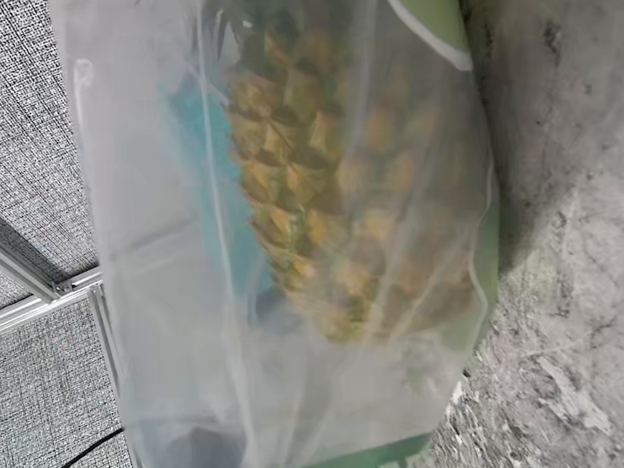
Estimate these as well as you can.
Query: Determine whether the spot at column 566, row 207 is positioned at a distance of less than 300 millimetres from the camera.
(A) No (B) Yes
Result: B
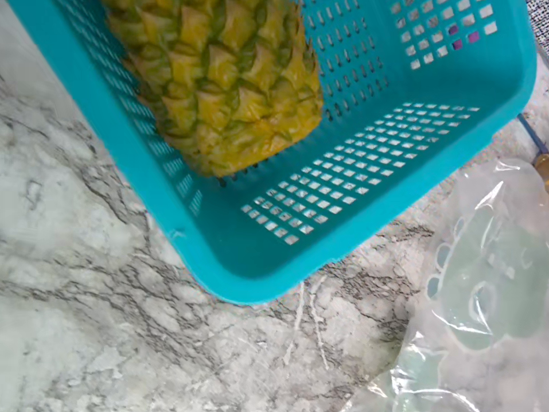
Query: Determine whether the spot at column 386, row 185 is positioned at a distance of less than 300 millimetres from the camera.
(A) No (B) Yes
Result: B
